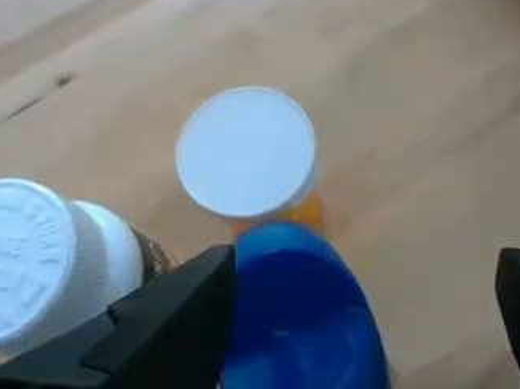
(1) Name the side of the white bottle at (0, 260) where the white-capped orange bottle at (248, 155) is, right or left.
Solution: right
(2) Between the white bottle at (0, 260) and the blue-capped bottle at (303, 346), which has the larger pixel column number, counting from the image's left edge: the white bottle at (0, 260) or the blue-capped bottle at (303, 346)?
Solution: the blue-capped bottle
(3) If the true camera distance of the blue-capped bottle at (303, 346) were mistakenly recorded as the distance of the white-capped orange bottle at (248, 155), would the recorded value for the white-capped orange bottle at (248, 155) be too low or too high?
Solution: too low
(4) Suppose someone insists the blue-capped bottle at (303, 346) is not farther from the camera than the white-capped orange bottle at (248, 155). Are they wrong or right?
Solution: right
